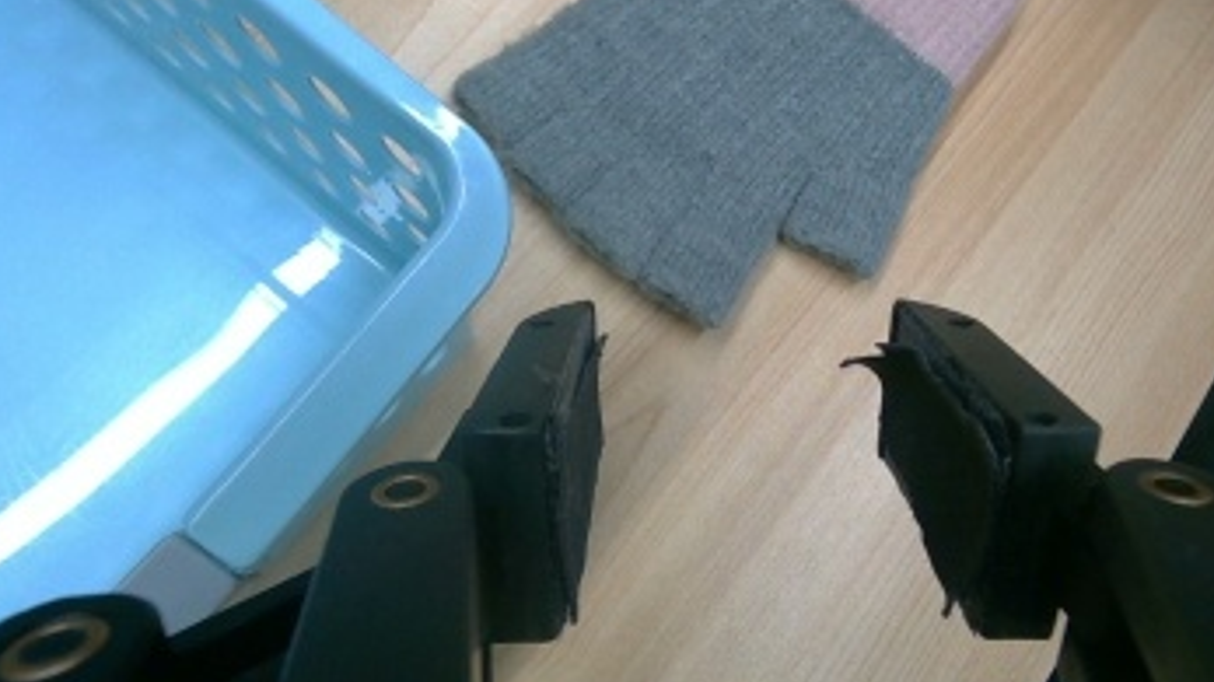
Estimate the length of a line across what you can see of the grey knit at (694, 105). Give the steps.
Physical size ≈ 10.9 cm
Opposite edges: (570, 8), (884, 254)
Apparent size = √((884 − 570)² + (254 − 8)²) = 399 px
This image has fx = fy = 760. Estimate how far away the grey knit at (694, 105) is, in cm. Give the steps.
Distance = focal length × physical size / apparent size = 760 × 10.9 / 399 = 20.8 cm
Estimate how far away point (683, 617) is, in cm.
18.4
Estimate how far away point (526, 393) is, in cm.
8.7
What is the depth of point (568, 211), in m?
0.193
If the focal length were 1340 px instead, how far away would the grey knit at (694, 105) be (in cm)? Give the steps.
Distance = focal length × physical size / apparent size = 1340 × 10.9 / 399 = 36.6 cm
